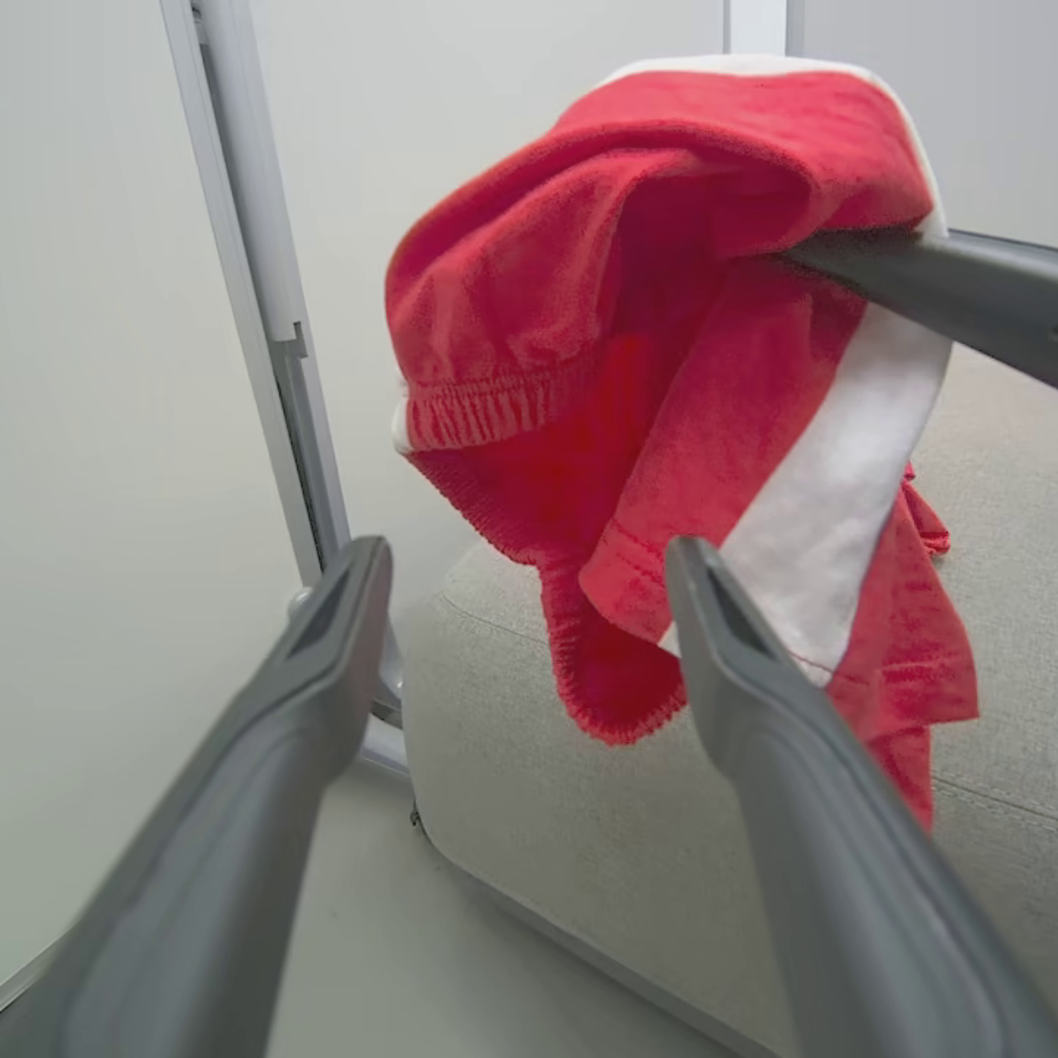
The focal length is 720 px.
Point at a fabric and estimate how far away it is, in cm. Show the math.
Position in the image: (664, 391)
Opposite edges: (417, 465), (918, 431)
Size in pixels = √((918 − 417)² + (465 − 431)²) = 502 px
Physical size ≈ 11.5 cm
Distance = focal length × physical size / size in pixels = 720 × 11.5 / 502 = 16.5 cm
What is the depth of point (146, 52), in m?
0.523
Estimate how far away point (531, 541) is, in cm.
18.7
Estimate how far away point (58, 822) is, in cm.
56.1
